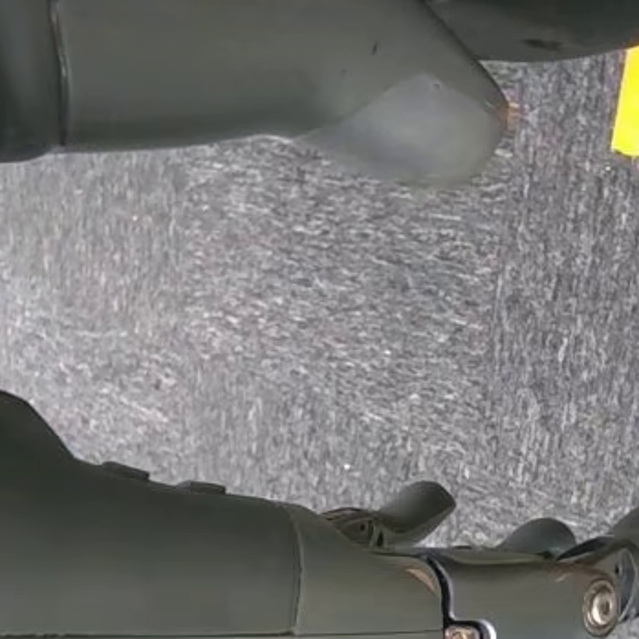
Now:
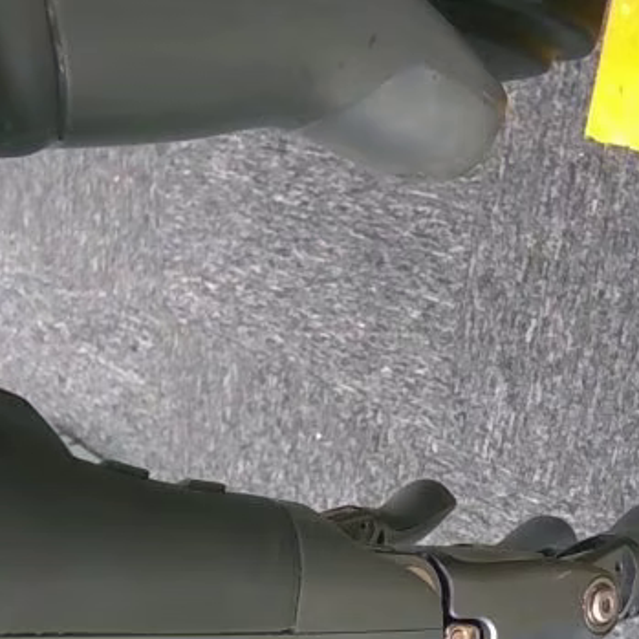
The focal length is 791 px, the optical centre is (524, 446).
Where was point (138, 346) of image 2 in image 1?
[160, 384]
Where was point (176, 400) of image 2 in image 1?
[201, 436]
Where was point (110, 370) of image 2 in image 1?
[134, 410]
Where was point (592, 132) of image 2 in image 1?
[618, 145]
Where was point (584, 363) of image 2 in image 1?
[620, 380]
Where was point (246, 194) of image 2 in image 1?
[266, 227]
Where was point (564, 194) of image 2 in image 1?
[592, 210]
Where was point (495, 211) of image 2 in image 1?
[521, 230]
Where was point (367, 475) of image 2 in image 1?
hidden
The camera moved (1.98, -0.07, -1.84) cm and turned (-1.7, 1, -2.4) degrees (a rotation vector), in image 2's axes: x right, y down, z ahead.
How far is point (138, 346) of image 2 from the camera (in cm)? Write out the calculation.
Match in image 1: (160, 384)
Lens distortion: small
Without the rotation = (160, 384) rotated by (1.7, -1, 2.4) degrees = (145, 344)
Parallax in x = 145 - 138 = 7 px, too small to triangulate
Depth ≈ 100.0 cm
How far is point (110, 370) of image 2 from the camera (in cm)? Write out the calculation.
Match in image 1: (134, 410)
Lens distortion: small
Without the rotation = (134, 410) rotated by (1.7, -1, 2.4) degrees = (118, 369)
Parallax in x = 118 - 110 = 8 px, too small to triangulate
Depth ≈ 104.1 cm
